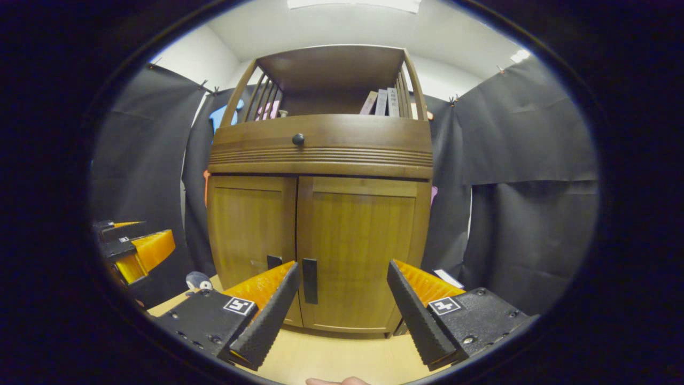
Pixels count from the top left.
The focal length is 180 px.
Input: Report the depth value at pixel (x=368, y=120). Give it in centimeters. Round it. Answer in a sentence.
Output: In this image, the depth of pixel (x=368, y=120) is roughly 32 cm.
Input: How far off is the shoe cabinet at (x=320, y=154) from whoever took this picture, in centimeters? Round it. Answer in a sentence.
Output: From the viewpoint of this photo, the shoe cabinet at (x=320, y=154) is 32 cm away.
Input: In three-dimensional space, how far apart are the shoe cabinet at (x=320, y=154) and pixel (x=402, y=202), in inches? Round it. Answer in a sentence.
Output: The direct distance between the shoe cabinet at (x=320, y=154) and pixel (x=402, y=202) works out to 7 in.
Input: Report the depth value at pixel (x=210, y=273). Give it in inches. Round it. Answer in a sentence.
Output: Pixel (x=210, y=273) is at a depth of 28 in.
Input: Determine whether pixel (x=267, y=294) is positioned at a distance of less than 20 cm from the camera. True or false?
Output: true
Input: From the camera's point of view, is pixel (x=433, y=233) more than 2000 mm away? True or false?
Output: false
